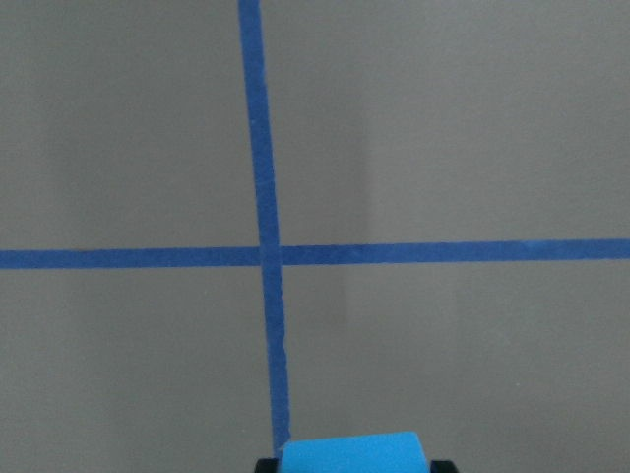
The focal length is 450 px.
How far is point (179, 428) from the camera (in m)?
0.24
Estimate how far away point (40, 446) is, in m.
0.25
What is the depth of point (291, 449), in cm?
15.1
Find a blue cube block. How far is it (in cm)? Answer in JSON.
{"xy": [352, 453], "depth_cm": 14.9}
